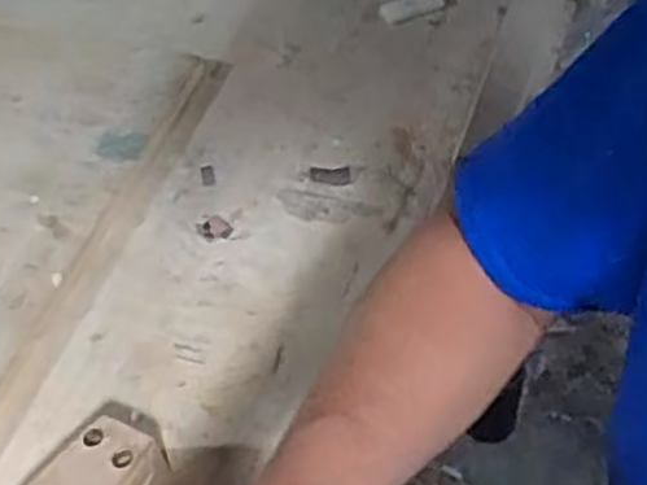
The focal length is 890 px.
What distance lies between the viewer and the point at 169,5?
42.86 inches

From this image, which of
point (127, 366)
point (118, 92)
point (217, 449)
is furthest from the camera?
point (118, 92)

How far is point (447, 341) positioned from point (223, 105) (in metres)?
0.602

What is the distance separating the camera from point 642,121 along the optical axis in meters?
0.328

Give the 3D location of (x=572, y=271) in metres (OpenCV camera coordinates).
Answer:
(0.109, 0.013, 0.398)

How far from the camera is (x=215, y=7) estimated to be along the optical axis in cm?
108.9

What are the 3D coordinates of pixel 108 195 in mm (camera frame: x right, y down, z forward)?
(-216, -47, 890)

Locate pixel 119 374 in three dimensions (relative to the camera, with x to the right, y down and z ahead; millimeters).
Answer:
(-177, 114, 757)

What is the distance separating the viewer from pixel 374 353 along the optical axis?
409 millimetres

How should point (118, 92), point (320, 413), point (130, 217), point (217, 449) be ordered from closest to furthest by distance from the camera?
point (320, 413) → point (217, 449) → point (130, 217) → point (118, 92)

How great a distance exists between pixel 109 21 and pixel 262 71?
223 mm

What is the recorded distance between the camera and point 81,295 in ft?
2.646

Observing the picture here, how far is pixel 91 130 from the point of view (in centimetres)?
93.1

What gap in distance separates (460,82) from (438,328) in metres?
0.596

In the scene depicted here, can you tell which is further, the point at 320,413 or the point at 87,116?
the point at 87,116

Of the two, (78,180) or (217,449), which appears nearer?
(217,449)

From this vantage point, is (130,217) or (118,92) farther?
(118,92)

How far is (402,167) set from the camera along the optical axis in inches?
35.02

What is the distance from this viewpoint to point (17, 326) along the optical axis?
0.782 m

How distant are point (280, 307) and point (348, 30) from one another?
15.11 inches

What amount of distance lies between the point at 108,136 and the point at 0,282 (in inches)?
7.91

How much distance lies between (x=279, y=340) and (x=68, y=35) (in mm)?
540

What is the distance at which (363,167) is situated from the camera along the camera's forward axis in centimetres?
89.8
